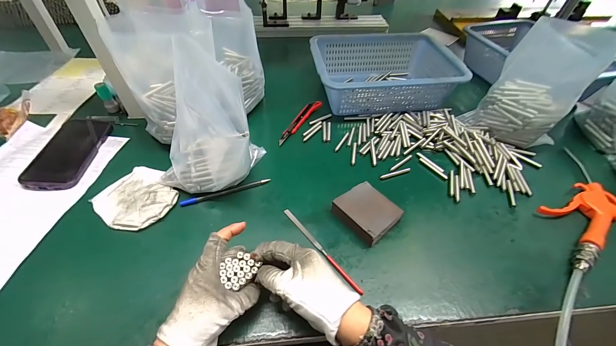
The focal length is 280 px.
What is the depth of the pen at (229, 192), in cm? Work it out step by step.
Edges: (179, 204), (270, 180)
Actual size across the line of sight ≈ 15.2 cm
Size in the image = √((270 − 179)² + (204 − 180)²) = 94 px
Depth = focal length × actual size ÷ size in the image = 280 × 15.2 ÷ 94 = 45.3 cm
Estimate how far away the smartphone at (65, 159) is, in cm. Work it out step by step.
Edges: (99, 120), (38, 190)
Actual size across the line of sight ≈ 16.4 cm
Size in the image = √((99 − 38)² + (190 − 120)²) = 93 px
Depth = focal length × actual size ÷ size in the image = 280 × 16.4 ÷ 93 = 49.4 cm
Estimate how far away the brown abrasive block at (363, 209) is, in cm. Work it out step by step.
Edges: (345, 192), (388, 230)
Actual size across the line of sight ≈ 8.5 cm
Size in the image = √((388 − 345)² + (230 − 192)²) = 57 px
Depth = focal length × actual size ÷ size in the image = 280 × 8.5 ÷ 57 = 41.8 cm
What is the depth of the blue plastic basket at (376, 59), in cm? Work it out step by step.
Edges: (318, 75), (471, 71)
Actual size across the line of sight ≈ 35.2 cm
Size in the image = √((471 − 318)² + (75 − 71)²) = 153 px
Depth = focal length × actual size ÷ size in the image = 280 × 35.2 ÷ 153 = 64.4 cm
